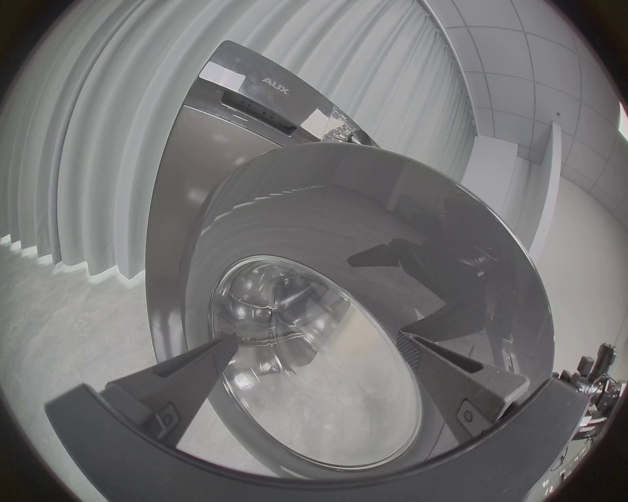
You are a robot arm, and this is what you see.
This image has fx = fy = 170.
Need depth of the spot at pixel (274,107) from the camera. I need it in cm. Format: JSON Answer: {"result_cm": 19.8}
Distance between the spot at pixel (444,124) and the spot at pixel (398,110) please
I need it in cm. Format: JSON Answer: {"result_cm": 79.6}
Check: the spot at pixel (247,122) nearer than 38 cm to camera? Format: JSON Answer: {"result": true}
